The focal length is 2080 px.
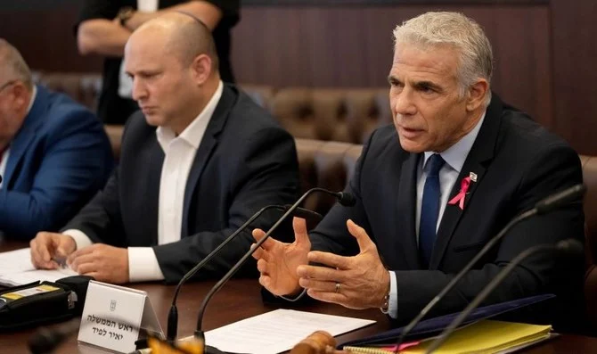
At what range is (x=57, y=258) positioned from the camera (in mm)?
6822

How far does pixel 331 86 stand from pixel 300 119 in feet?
7.78

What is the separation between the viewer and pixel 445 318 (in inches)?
180

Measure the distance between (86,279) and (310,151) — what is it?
6.98 ft

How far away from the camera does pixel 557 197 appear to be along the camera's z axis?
3789 millimetres

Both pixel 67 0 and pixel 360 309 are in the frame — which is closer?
pixel 360 309

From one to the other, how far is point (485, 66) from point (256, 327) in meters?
1.09

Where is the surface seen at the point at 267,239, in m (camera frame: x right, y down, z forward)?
(-0.08, 0.16, 5.44)

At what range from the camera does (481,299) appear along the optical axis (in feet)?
11.6

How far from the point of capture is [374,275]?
5003mm

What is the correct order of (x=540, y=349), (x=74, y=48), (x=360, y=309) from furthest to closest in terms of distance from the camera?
1. (x=74, y=48)
2. (x=360, y=309)
3. (x=540, y=349)

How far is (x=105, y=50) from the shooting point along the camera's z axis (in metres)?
10.3

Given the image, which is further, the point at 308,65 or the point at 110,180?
the point at 308,65

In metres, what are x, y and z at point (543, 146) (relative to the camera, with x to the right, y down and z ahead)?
(0.66, -0.08, 5.57)

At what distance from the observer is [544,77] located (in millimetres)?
10783

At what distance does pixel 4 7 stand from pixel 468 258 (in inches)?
528

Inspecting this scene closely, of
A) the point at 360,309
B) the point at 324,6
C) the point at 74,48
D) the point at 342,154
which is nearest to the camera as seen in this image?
the point at 360,309

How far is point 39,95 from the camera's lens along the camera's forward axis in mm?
8850

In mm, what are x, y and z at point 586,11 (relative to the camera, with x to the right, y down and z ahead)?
(1387, -798, 10028)

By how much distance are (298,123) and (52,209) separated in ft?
9.15

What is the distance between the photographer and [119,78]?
430 inches

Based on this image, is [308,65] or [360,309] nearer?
[360,309]

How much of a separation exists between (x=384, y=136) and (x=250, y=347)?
1.69m
